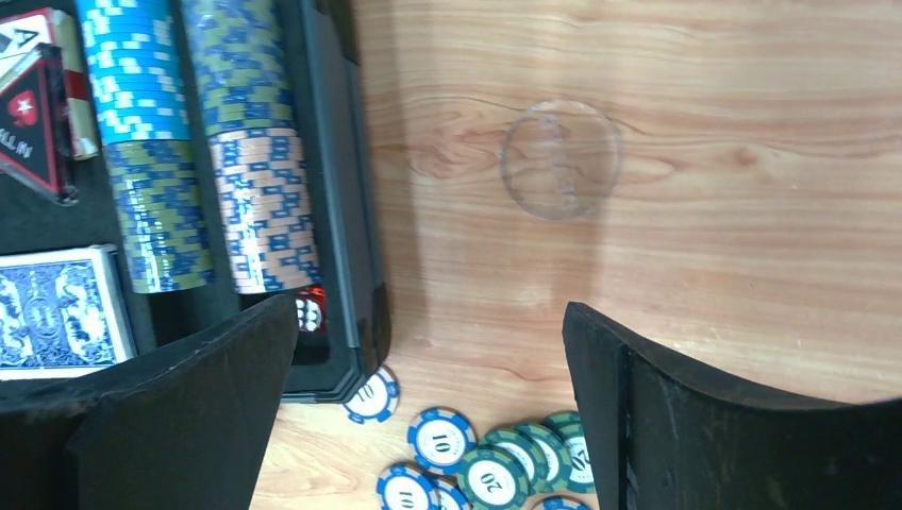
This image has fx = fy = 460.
(1) how far do I still have to push forward to be even with the blue card deck at (64, 323)
Tell me briefly.
Solution: 3.4 cm forward.
(2) State the lateral offset of the blue card deck at (64, 323) with respect to the gripper tips. Tell me briefly.
Solution: Approximately 18.4 cm left.
